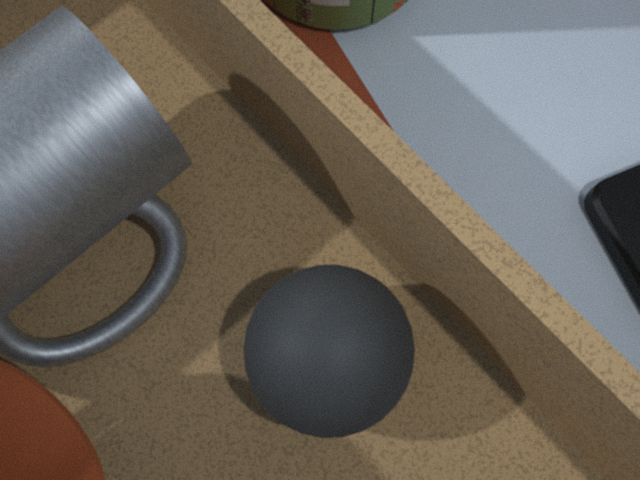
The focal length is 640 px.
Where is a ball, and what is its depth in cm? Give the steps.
Position in the image: (329, 351)
Edges: (329, 265), (329, 437)
Span in pixels = 437 - 265 = 172 px
True span ≈ 5.4 cm
Distance = focal length · true span / span in pixels = 640 · 5.4 / 172 = 20.1 cm
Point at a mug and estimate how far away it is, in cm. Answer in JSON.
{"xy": [78, 179], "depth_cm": 19.0}
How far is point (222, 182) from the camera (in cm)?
26.0
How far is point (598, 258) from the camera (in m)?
0.25
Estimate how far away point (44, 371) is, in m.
0.24
